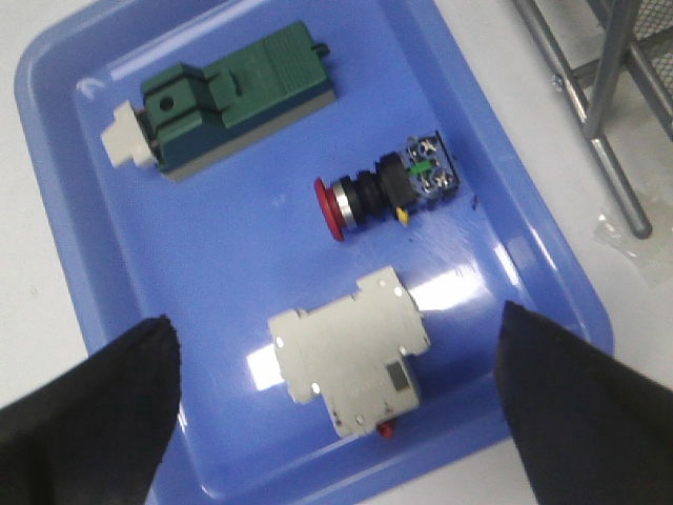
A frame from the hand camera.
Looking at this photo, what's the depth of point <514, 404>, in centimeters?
10 cm
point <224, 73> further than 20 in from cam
No
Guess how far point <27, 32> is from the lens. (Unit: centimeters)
38 cm
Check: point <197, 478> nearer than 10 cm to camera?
No
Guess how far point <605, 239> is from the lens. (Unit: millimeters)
286 mm
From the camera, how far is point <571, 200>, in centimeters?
29 cm
